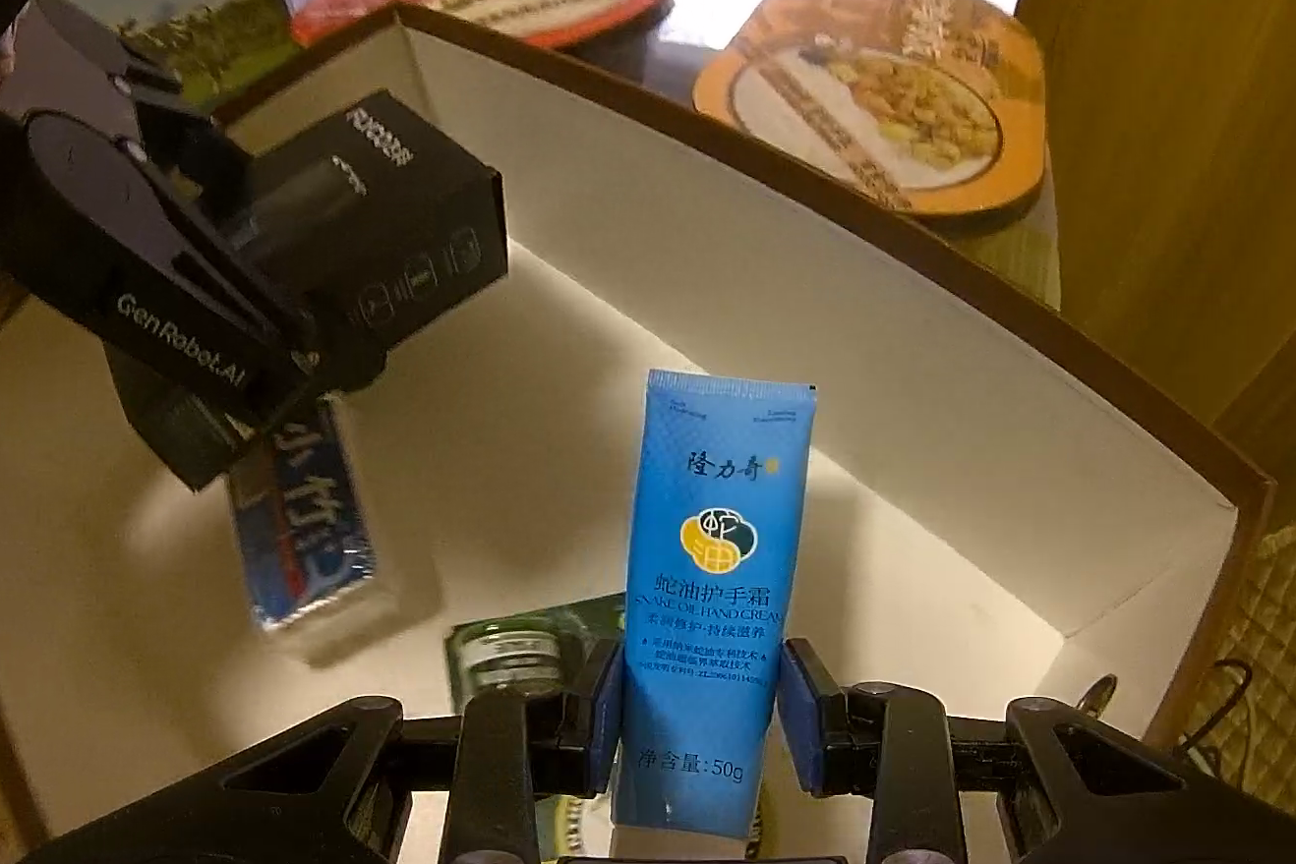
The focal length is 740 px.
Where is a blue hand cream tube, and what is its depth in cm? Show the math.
Position in the image: (722, 468)
Edge pixels: (627, 610), (783, 628)
Apparent size = sqrt((783 - 627)^2 + (628 - 610)^2) = 157 px
Real size ≈ 3.1 cm
Depth = focal length * real size / apparent size = 740 * 3.1 / 157 = 14.6 cm
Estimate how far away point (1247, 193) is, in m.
0.36
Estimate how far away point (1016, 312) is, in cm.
15.5
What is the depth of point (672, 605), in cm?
14.3
